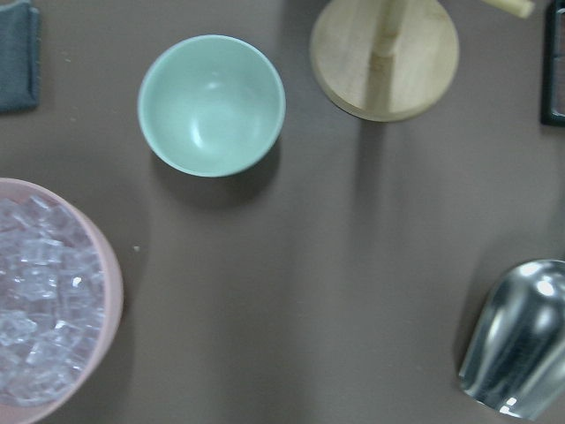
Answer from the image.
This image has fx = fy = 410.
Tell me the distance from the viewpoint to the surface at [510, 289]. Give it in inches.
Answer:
14.0 inches
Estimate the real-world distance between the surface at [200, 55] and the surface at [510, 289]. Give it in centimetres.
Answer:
35.5 centimetres
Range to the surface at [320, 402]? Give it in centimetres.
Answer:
38.3 centimetres
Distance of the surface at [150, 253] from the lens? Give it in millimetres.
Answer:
413 millimetres
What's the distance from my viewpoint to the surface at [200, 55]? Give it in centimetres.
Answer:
39.2 centimetres
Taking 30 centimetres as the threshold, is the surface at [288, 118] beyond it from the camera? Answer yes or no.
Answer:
yes
